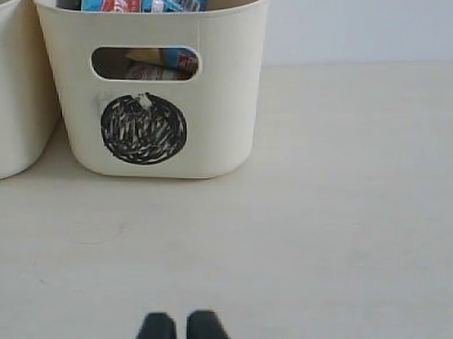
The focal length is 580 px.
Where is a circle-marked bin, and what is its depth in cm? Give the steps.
Pixel: (184, 128)
Edges: (51, 59), (261, 59)
Size in the image = 261 - 51 = 210 px
Real size ≈ 15.5 cm
Depth = focal length * real size / size in the image = 580 * 15.5 / 210 = 42.8 cm
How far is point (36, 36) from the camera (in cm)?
44.7
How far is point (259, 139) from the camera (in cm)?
53.2
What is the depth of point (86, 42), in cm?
40.3
